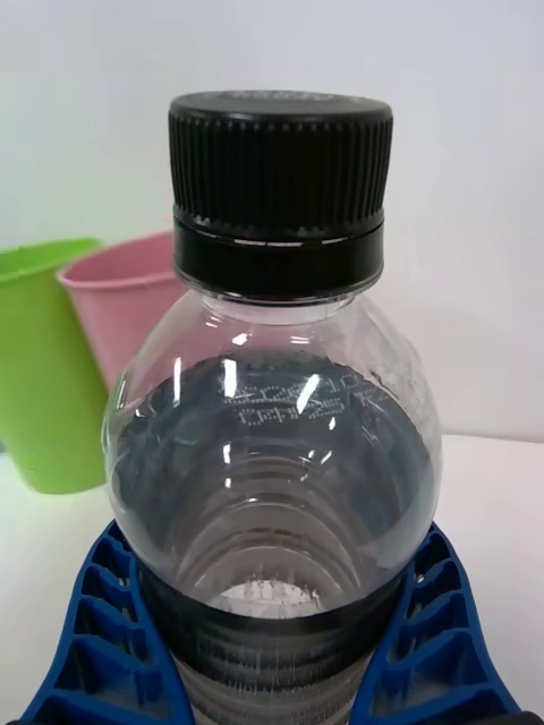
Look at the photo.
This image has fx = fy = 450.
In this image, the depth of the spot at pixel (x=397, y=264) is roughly 38.7cm.
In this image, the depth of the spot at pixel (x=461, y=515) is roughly 35.5cm.
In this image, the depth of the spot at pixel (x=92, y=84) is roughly 41.2cm.
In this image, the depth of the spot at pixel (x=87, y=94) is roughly 41.9cm.
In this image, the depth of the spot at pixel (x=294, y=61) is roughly 34.4cm.
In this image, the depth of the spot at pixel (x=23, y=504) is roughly 45.5cm.
